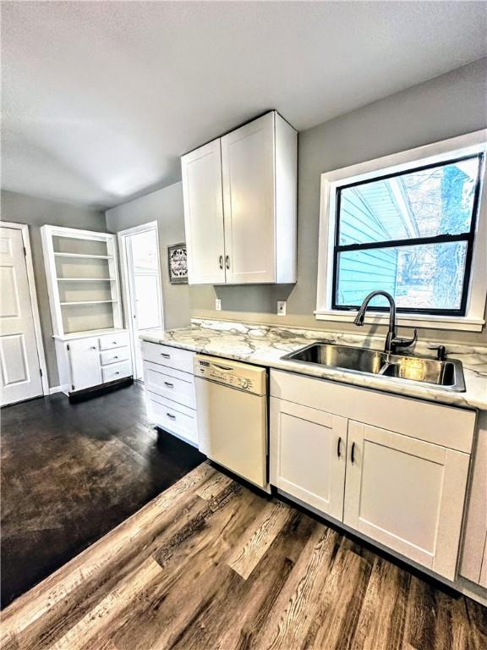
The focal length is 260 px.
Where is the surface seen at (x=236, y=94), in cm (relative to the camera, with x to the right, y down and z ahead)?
(-4, -136, 153)

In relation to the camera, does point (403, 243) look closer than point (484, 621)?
No

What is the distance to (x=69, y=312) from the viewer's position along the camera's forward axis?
3451 millimetres

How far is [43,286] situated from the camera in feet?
10.7

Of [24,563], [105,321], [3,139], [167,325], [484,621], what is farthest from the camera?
[105,321]

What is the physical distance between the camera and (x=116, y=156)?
2176 millimetres

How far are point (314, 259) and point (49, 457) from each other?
263 cm

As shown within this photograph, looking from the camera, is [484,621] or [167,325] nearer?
[484,621]

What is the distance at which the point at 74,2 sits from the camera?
1.02m

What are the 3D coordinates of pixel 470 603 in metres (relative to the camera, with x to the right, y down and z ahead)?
(0.96, 1.18, 1.10)

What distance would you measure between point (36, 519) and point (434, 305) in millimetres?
2723

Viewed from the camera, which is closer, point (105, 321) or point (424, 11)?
point (424, 11)

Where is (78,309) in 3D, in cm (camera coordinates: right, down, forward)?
(-225, -21, 352)

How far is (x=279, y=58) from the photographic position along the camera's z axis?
130 centimetres

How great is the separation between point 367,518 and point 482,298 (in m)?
1.29

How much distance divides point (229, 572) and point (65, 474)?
4.67ft

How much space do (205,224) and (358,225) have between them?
3.82 ft

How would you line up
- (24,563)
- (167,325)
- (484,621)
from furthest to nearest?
(167,325)
(24,563)
(484,621)

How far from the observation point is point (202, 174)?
2062mm

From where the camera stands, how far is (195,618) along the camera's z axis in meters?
1.06

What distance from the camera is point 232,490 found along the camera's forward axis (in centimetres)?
173

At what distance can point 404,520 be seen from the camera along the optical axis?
116cm

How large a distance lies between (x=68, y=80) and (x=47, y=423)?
2832 millimetres
